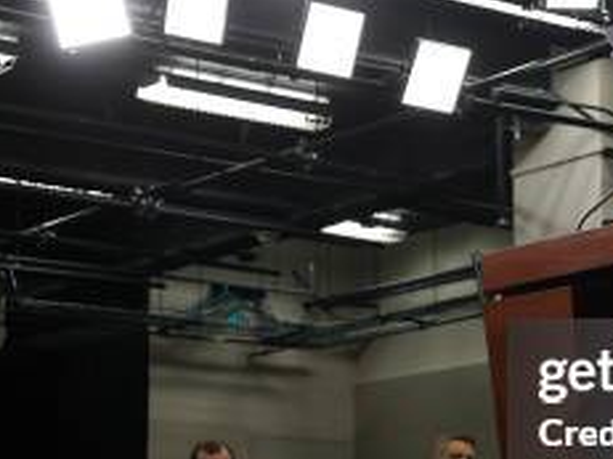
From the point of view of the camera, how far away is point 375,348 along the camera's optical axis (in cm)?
1512

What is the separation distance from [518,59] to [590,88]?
1.50 ft

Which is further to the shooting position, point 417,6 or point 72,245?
point 72,245

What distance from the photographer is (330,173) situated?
1129 centimetres

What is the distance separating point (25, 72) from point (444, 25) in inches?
94.2

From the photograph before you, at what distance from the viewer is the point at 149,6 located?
28.4 feet

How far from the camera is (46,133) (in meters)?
10.3

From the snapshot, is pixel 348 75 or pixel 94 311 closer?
pixel 348 75

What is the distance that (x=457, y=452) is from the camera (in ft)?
21.9

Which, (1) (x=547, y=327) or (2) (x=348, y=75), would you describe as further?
(2) (x=348, y=75)

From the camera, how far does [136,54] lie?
9164 millimetres

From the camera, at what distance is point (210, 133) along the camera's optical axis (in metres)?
11.1

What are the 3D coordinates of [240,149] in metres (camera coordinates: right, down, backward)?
(-0.39, -0.47, -10.86)

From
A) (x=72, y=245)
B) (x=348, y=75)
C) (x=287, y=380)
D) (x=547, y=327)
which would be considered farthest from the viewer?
(x=287, y=380)

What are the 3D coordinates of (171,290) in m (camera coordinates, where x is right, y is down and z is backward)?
(-1.06, 0.48, -14.42)

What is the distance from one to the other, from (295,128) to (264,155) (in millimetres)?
246

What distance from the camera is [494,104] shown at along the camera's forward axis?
9.35 metres

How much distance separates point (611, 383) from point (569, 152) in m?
7.55

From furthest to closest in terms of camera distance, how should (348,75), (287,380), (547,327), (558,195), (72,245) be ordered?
(287,380) → (72,245) → (558,195) → (348,75) → (547,327)

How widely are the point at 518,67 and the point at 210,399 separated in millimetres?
6117

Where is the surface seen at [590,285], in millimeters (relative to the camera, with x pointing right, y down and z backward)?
(374, 73, -2410)

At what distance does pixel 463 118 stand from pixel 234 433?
515 centimetres

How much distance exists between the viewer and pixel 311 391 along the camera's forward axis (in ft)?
49.5
